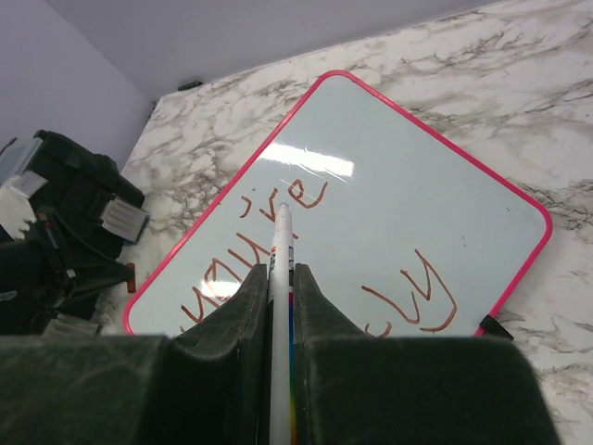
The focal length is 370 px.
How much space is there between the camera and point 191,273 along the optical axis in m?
0.357

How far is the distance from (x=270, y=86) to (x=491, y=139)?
0.450 meters

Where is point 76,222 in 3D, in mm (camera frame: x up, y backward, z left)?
(4, -607, 375)

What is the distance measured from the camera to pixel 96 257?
45.6 centimetres

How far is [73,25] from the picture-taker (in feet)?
2.692

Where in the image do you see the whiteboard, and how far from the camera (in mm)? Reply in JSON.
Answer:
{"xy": [408, 204], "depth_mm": 357}

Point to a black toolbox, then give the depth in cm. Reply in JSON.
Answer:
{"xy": [65, 199], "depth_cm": 59.9}

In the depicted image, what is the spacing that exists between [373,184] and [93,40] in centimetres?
84.2

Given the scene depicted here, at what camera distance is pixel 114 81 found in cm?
90.7

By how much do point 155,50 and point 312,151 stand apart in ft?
2.193

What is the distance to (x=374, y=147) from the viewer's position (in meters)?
0.369

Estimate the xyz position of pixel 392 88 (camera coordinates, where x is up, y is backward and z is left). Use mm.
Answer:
(217, -579, -149)

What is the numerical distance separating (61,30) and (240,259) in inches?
31.32

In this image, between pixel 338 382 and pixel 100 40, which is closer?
pixel 338 382

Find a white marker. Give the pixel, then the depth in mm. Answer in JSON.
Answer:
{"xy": [282, 243], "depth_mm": 153}

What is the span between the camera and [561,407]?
0.303 meters

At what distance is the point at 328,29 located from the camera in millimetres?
689

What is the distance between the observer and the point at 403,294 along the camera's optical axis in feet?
1.122

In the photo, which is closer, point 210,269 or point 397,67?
point 210,269

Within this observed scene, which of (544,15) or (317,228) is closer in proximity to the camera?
(317,228)
